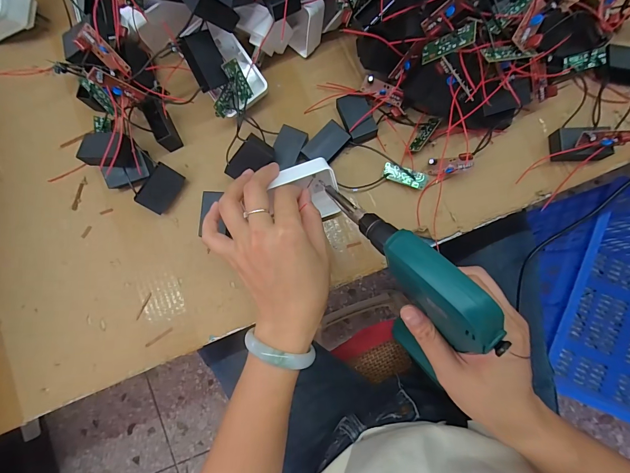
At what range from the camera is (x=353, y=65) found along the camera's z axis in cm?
35.7

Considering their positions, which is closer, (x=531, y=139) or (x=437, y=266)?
(x=437, y=266)

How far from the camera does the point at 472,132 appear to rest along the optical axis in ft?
1.09

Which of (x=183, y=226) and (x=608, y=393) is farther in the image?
(x=608, y=393)

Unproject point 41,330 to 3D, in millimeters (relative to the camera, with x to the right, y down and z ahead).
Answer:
(-293, 101, 341)

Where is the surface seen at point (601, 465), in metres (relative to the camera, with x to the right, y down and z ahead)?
(0.234, 0.187, 0.260)

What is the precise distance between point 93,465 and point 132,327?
3.705 ft

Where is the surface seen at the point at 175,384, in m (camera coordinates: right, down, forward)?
(-0.467, 0.497, 1.068)

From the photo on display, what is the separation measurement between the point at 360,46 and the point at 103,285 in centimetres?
37.7

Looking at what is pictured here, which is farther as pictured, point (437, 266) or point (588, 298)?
point (588, 298)

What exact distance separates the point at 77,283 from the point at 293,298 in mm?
259

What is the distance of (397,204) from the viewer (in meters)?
0.34

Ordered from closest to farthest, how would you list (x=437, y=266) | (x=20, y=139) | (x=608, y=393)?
(x=437, y=266), (x=20, y=139), (x=608, y=393)

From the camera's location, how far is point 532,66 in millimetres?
301

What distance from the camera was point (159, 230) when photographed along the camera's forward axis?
0.35 meters

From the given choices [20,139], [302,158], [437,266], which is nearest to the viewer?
[437,266]

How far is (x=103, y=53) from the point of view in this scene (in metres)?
0.29

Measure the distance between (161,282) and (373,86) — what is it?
306 millimetres

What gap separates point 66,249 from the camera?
353 millimetres

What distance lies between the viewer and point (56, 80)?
1.240 ft

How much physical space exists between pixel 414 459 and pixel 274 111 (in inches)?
14.55

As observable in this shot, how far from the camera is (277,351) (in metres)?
0.26

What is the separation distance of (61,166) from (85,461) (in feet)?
3.87
